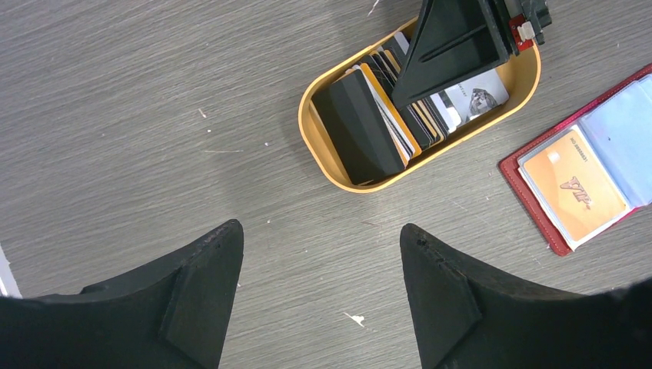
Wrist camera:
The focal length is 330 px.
Horizontally speaking, would a leftward step take the gripper away from the tan-gold credit card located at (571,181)? (Y/N)
Answer: Y
Moving right, would the gripper be retreating from the red card holder located at (508,165)? (Y/N)
Answer: N
